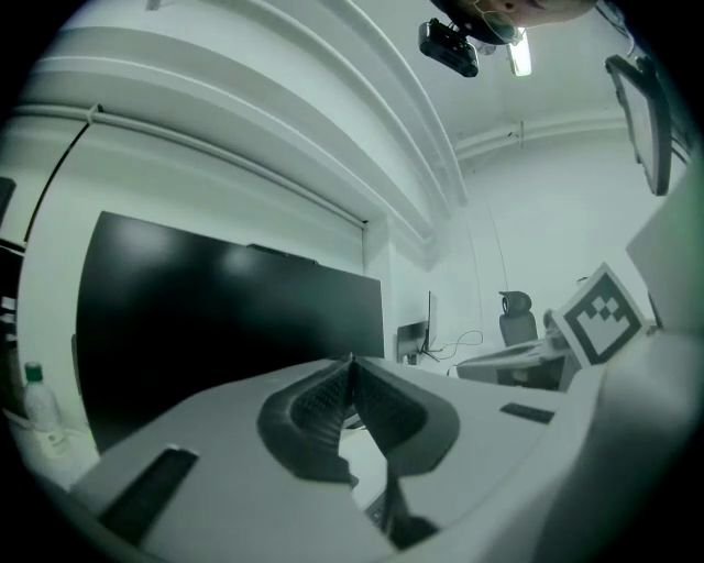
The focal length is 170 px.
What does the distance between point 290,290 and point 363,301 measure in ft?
0.58

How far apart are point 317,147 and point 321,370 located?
37.18 inches

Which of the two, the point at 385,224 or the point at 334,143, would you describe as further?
the point at 385,224

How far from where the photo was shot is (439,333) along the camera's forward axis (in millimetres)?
1710

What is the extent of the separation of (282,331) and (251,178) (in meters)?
0.77

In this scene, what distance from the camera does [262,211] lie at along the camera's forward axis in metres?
0.68

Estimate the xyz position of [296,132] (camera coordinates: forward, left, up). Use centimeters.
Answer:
(60.1, 25.3, 67.8)

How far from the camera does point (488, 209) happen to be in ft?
5.15

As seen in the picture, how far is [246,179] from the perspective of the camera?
2.028 feet

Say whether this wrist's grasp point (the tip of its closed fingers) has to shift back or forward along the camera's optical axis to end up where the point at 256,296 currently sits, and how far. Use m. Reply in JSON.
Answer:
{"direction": "forward", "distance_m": 0.095}

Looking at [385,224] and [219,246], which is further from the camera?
[385,224]

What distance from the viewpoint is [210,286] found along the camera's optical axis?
0.16 m

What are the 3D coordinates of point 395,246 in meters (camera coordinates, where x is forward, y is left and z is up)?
(1.200, -0.329, 0.238)

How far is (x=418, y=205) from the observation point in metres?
1.51

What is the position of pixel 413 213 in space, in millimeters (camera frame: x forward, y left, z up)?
(1489, -596, 628)

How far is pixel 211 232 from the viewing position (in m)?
0.51

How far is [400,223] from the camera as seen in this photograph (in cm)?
135.1

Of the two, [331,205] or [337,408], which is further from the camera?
[331,205]

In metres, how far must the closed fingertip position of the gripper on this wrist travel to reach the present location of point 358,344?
0.24

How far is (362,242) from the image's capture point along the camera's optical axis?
1.23 metres

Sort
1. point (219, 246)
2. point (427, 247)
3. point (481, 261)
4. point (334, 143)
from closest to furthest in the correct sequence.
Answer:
point (219, 246) → point (334, 143) → point (481, 261) → point (427, 247)

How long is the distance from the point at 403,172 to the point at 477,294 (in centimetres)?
147.5

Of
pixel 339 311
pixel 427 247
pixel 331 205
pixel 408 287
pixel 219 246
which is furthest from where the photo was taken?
pixel 427 247

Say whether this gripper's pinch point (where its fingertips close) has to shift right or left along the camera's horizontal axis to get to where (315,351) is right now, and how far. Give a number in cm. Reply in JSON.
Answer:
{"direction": "left", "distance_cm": 6.7}

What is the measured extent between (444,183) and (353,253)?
6.222ft

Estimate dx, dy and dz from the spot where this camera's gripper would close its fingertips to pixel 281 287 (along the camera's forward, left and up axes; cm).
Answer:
(12.4, 11.1, 4.0)

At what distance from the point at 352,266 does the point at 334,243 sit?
200 mm
